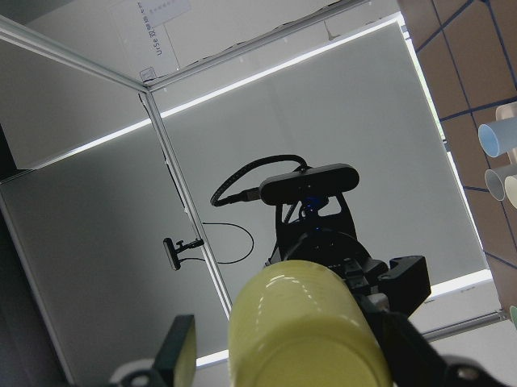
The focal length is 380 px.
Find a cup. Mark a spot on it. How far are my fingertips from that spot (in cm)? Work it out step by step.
Where the fingertips would meet: at (287, 328), depth ≈ 16.0 cm
Cup: at (498, 135), depth ≈ 77.6 cm
Ahead = object depth − fingertip depth = 77.6 − 16.0 = 61.6 cm
Right of the fingertips ≈ 48.1 cm
Down from the fingertips ≈ -17.9 cm
Straight-line distance = √(ahead² + right² + down²) = √(61.6² + 48.1² + (-17.9)²) = 80.2 cm
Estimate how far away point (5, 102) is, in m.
2.74
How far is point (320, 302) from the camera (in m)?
0.14
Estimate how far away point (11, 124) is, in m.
2.75
